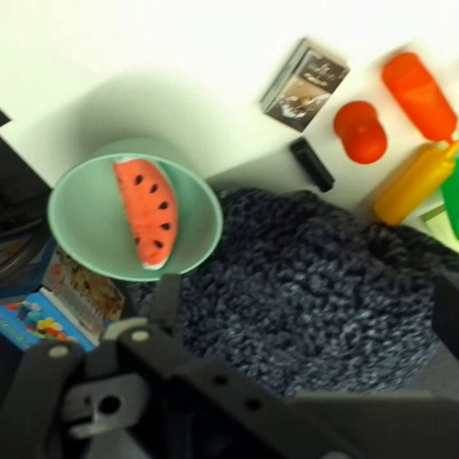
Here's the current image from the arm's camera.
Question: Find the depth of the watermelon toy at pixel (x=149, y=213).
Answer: 19.1 inches, roughly.

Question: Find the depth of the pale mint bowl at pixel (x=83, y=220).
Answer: 19.3 inches, roughly.

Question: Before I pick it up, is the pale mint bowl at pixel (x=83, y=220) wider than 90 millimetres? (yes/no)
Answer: Yes.

